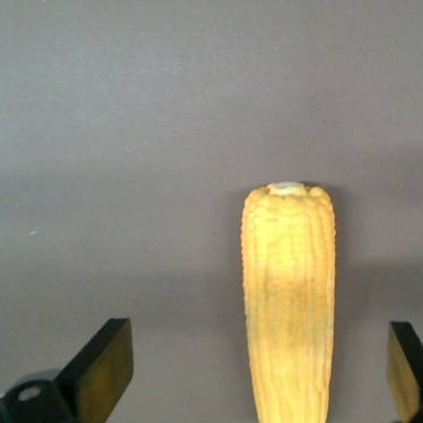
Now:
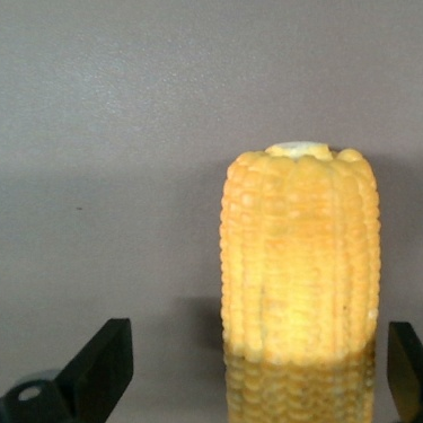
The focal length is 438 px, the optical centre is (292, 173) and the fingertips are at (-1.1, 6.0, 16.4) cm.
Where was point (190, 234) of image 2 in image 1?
[221, 235]
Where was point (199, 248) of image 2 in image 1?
[227, 245]
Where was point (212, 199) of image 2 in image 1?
[235, 214]
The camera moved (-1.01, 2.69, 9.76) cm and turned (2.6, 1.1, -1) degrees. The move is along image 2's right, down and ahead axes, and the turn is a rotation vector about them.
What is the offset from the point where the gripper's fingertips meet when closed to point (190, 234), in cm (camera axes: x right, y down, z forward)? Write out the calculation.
Match in image 1: (221, 235)
Lens distortion: small
Corrected for the turn = (221, 235) rotated by (-2.6, -1.1, 1) degrees = (211, 254)
Disparity in x = 211 - 190 = 21 px
Pixels from centre = 211 - 292 = -81 px
Depth = (focal length * move right - pixels from centre * move ahead) / disparity = (438 * (-1.01) - (-81) * 9.76) / 21 = (-442.38 - (-790.56)) / 21 = 348.18 / 21 = 16.6 cm
Right of the camera = (x - centre x) * depth / focal length = (190 - 292) * 16.6 / 438 = -3.9 cm
Down from the camera = (y - centre y) * depth / focal length = (234 - 173) * 16.6 / 438 = 2.3 cm
Offset = (right, down, depth) - fingertips = (-3.9, 2.3, 16.6) - (-1.1, 6.0, 16.4) = (-2.8, -3.7, 0.2) cm
Would the fingertips close on that exact spot? no
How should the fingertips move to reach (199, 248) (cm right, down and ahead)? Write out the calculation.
Match in image 1: (227, 245)
Lens distortion: small
Corrected for the turn = (227, 245) rotated by (-2.6, -1.1, 1) degrees = (216, 265)
Disparity in x = 216 - 199 = 17 px
Pixels from centre = 216 - 292 = -76 px
Depth = (focal length * move right - pixels from centre * move ahead) / disparity = (438 * (-1.01) - (-76) * 9.76) / 17 = (-442.38 - (-741.76)) / 17 = 299.38 / 17 = 17.6 cm
Right of the camera = (x - centre x) * depth / focal length = (199 - 292) * 17.6 / 438 = -3.7 cm
Down from the camera = (y - centre y) * depth / focal length = (248 - 173) * 17.6 / 438 = 3.0 cm
Offset = (right, down, depth) - fingertips = (-3.7, 3.0, 17.6) - (-1.1, 6.0, 16.4) = (-2.6, -3.0, 1.2) cm
Would the fingertips close on that exact spot? no
